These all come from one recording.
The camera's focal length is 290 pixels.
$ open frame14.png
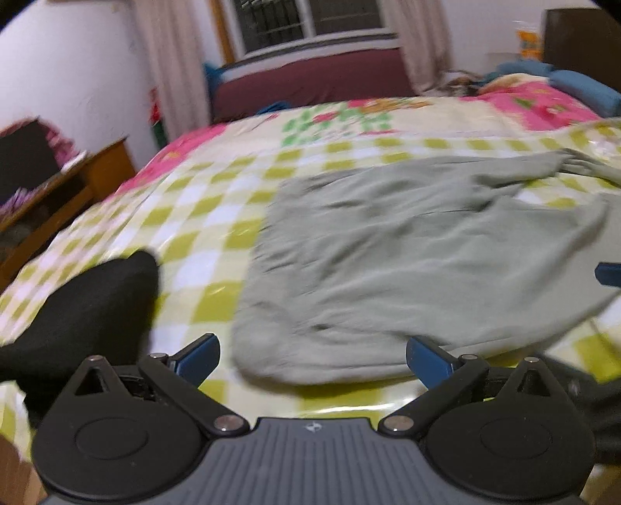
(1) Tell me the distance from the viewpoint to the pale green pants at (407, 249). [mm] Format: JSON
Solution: {"estimate_mm": 276}
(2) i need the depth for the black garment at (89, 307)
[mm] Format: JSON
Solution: {"estimate_mm": 202}
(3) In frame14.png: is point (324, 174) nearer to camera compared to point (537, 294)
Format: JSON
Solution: {"estimate": false}
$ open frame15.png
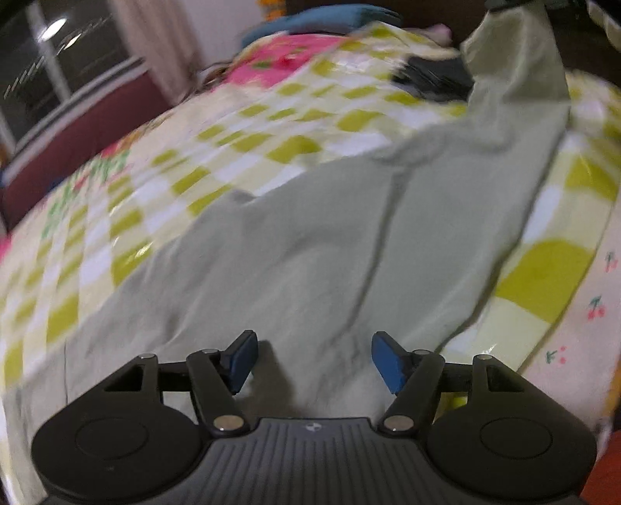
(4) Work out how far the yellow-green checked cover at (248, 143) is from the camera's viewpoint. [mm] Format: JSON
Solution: {"estimate_mm": 397}
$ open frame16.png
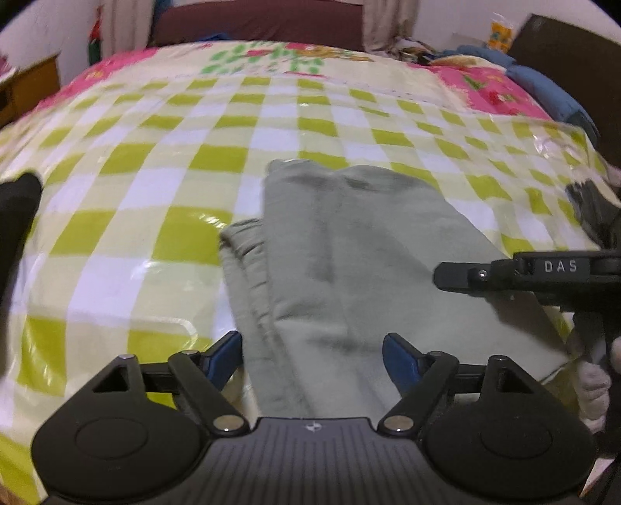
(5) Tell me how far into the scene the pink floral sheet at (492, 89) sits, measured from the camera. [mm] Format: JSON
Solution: {"estimate_mm": 632}
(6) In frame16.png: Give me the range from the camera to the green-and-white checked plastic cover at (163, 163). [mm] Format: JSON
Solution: {"estimate_mm": 252}
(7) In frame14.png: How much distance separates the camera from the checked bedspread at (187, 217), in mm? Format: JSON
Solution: {"estimate_mm": 427}
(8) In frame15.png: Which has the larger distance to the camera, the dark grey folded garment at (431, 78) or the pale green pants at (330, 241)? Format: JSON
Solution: {"estimate": "dark grey folded garment"}
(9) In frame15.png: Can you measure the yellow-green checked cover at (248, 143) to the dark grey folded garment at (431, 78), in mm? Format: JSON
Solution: {"estimate_mm": 301}
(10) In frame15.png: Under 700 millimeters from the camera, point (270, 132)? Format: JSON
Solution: {"estimate": true}
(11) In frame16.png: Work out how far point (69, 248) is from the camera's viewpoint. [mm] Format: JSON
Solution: {"estimate_mm": 173}
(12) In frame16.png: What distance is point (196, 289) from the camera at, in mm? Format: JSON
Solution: {"estimate_mm": 171}
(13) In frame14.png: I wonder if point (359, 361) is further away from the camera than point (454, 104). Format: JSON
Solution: {"estimate": false}
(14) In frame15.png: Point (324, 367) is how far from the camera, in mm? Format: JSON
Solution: {"estimate_mm": 139}
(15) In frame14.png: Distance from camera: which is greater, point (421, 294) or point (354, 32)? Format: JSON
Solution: {"estimate": "point (354, 32)"}
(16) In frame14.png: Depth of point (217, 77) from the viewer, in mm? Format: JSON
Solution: {"estimate_mm": 1919}
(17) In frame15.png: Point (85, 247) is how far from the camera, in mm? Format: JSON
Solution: {"estimate_mm": 325}
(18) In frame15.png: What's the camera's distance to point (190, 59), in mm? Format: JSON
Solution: {"estimate_mm": 1563}
